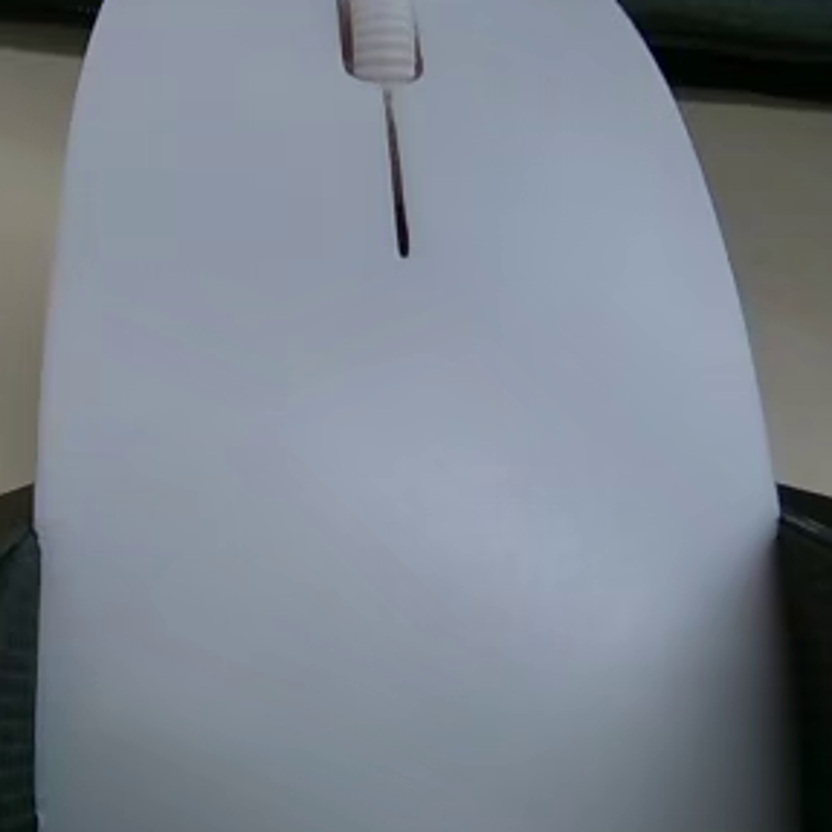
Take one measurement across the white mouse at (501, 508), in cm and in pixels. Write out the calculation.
True size ≈ 5.5 cm
Opposite edges: (39, 508), (775, 508)
Size in the image = 775 − 39 = 736 px
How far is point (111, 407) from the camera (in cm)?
8.6
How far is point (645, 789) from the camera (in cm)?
7.7
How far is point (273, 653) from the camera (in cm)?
7.8
